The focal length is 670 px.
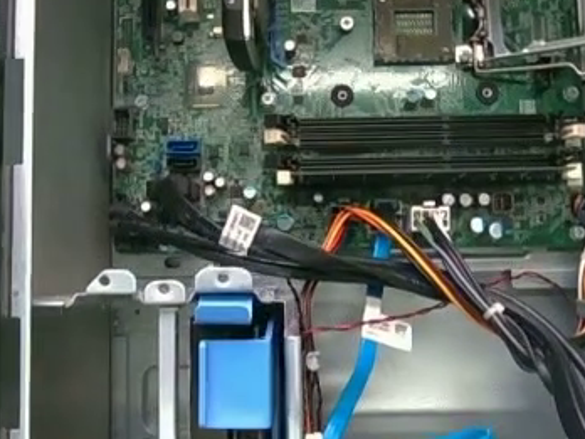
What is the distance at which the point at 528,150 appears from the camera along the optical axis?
0.339 meters

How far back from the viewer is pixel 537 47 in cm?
32.8

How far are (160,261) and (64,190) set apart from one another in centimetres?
11.1

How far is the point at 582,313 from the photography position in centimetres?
31.3

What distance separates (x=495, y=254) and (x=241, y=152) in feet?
0.464

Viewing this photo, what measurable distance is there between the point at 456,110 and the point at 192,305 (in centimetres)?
19.8

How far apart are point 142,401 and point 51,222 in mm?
159

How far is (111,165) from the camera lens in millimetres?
339

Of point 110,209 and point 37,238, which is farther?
point 110,209

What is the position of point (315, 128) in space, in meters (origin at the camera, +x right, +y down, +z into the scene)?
(0.012, -0.046, 0.338)

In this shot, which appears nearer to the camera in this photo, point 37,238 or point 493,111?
point 37,238

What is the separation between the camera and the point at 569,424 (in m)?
0.239

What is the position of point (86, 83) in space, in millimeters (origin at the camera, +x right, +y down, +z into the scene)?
(-90, -59, 292)

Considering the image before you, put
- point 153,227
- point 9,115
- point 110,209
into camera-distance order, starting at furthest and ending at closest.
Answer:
point 110,209, point 153,227, point 9,115

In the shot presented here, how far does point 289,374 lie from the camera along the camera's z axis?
0.685 feet

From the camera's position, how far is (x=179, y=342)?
208mm

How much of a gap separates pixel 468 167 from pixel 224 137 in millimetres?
125

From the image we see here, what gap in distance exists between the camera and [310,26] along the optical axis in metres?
0.352

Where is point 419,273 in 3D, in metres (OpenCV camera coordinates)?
(0.056, 0.024, 0.294)

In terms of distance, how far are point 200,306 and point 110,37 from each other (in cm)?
20.3

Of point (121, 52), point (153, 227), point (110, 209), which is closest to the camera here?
point (153, 227)

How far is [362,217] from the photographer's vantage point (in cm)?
30.7

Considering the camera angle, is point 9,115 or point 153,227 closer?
point 9,115
